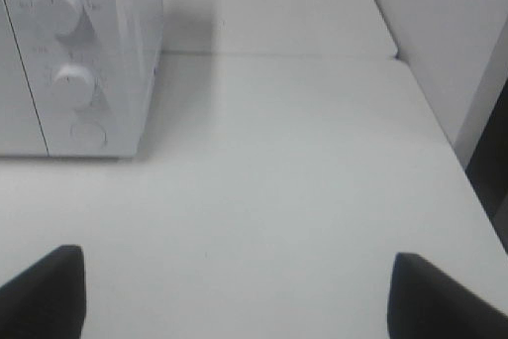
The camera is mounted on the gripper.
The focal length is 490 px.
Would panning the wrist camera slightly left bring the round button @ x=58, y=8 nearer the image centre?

Yes

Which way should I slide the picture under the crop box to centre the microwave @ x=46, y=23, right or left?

Right

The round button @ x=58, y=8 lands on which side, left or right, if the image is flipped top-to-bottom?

Left

